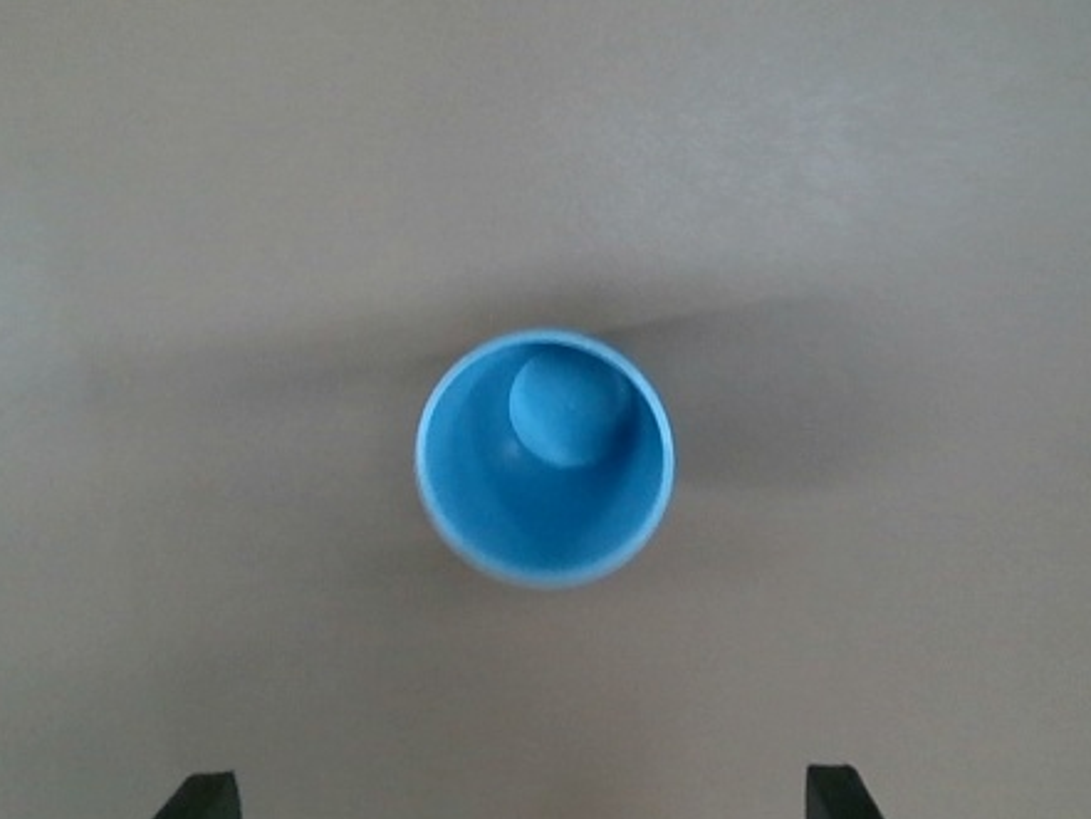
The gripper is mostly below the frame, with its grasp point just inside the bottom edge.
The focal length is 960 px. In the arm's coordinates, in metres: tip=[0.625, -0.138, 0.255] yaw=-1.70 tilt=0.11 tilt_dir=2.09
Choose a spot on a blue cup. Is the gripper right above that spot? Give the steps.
Blue cup: at (545, 446)
Going straight down, the gripper lands at: (603, 488)
Offset right in the picture ≈ -0.027 m
Offset up in the picture ≈ 0.009 m
Picture right, in the arm's axes = (cos(yaw), sin(yaw)) = (cos(-1.70), sin(-1.70)) = (-0.129, -0.992)
Picture up, in the arm's axes = (-sin(yaw), cos(yaw)) = (0.992, -0.129)
Move = offset right × picture right + offset up × picture up = -0.027 × (-0.129, -0.992) + 0.009 × (0.992, -0.129) = (0.012, 0.026) m
New position = tip + move = (0.625, -0.138) + (0.012, 0.026) = (0.637, -0.112) m
Distance to move = √(0.012² + 0.026²) = 0.029 m
Lined up (within 0.02 m)? 0.029 ≥ 0.02, so no
